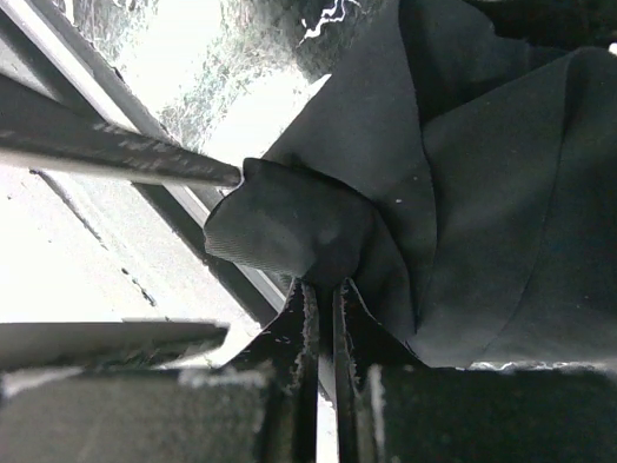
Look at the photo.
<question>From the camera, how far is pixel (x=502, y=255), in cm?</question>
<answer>11.9</answer>
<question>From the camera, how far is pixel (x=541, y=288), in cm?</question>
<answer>11.8</answer>
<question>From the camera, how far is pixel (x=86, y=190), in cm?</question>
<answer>23.3</answer>
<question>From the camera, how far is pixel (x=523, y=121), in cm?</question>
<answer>9.9</answer>
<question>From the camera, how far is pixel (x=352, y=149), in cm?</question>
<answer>12.4</answer>
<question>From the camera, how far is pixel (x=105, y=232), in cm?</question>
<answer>24.4</answer>
